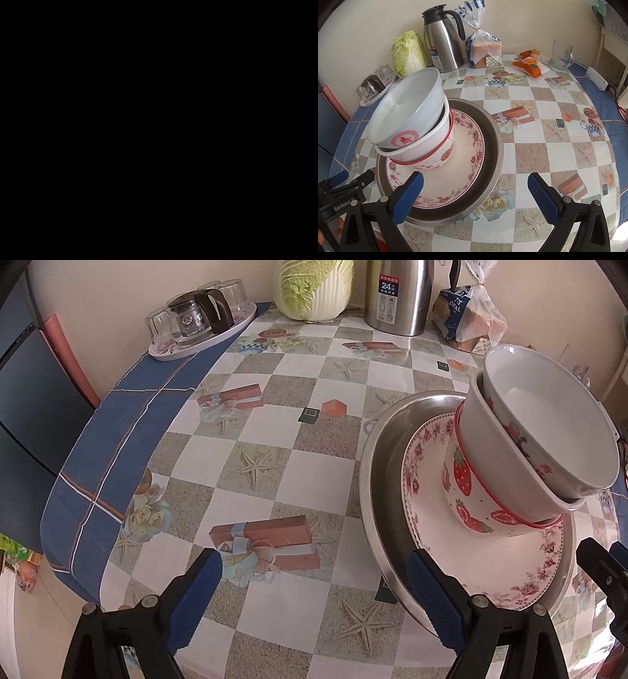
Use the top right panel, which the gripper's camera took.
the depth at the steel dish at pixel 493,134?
18.5 centimetres
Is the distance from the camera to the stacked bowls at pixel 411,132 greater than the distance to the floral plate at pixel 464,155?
no
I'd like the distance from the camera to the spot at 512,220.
14.6 centimetres
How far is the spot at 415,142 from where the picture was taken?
11.0 centimetres
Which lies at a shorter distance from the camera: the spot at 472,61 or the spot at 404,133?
the spot at 404,133
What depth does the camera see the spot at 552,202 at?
5.8 centimetres
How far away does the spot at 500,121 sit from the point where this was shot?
26.7 centimetres
